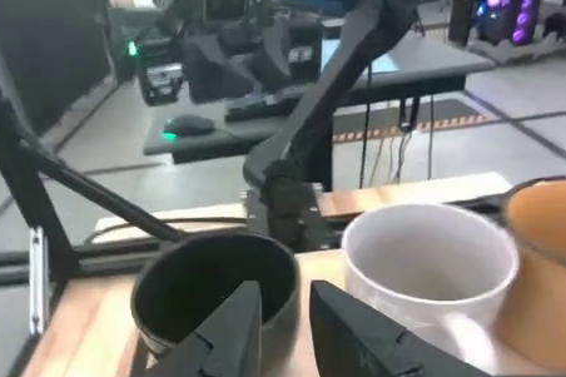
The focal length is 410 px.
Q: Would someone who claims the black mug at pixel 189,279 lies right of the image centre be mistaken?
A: yes
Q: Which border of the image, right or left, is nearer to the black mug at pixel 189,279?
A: left
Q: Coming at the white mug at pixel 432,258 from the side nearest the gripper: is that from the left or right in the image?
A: left
